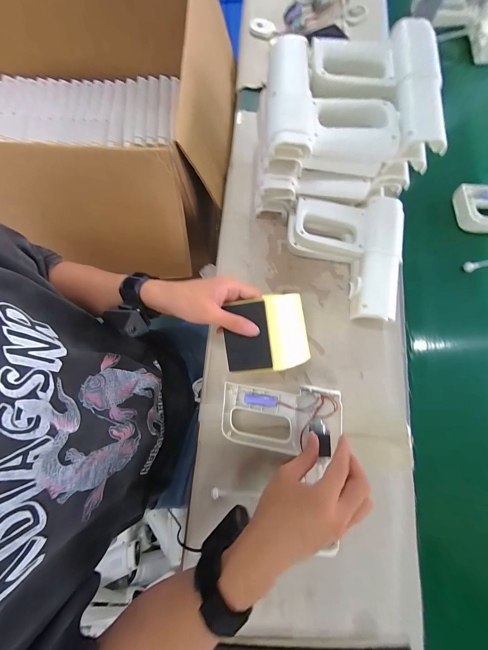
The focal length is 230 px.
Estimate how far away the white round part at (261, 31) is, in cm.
53.8
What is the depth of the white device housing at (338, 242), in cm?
38.9
